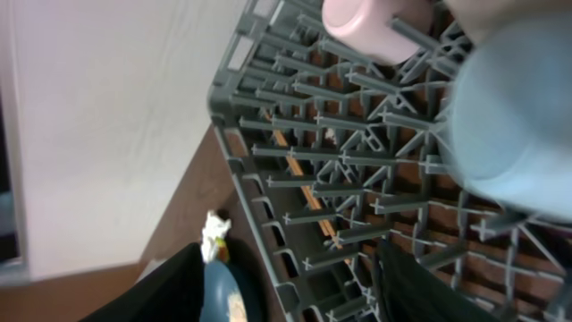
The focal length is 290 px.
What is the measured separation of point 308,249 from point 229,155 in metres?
0.17

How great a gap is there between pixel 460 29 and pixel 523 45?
0.13 m

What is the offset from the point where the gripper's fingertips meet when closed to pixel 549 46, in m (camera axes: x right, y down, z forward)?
(0.133, -0.091, 0.049)

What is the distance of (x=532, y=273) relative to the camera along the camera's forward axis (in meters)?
0.21

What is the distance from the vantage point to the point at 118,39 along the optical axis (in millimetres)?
472

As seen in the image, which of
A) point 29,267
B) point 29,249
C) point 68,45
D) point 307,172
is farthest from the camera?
point 29,267

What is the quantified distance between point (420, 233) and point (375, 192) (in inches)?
2.38

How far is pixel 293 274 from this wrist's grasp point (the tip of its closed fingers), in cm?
27.5

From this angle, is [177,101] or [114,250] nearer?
[177,101]

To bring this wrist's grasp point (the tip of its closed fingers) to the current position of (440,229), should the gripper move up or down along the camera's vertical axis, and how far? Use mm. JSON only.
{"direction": "down", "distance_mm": 33}

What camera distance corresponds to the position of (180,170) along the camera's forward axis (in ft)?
2.69

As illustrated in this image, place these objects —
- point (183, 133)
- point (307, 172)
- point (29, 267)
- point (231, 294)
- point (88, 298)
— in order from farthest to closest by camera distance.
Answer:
point (88, 298)
point (29, 267)
point (183, 133)
point (231, 294)
point (307, 172)

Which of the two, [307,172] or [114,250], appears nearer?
[307,172]

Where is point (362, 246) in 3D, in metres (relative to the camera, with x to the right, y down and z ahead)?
(0.094, 0.103, 0.344)

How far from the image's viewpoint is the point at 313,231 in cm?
40.0

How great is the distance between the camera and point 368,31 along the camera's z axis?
249mm

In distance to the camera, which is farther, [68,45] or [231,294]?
[231,294]

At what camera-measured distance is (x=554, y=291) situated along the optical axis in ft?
0.70

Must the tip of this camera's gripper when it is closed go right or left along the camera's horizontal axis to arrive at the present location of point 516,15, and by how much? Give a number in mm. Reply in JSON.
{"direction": "right", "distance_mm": 140}

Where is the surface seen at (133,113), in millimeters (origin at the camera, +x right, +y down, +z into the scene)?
(-311, -97, 599)

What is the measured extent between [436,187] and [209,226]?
0.47 metres

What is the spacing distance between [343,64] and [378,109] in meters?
0.08

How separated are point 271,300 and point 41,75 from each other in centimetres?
53.8

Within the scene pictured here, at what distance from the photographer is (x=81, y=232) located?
35.32 inches

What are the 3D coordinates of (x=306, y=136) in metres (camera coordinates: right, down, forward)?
(0.033, -0.034, 0.427)

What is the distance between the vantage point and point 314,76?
41.0cm

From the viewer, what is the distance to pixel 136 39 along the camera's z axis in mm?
482
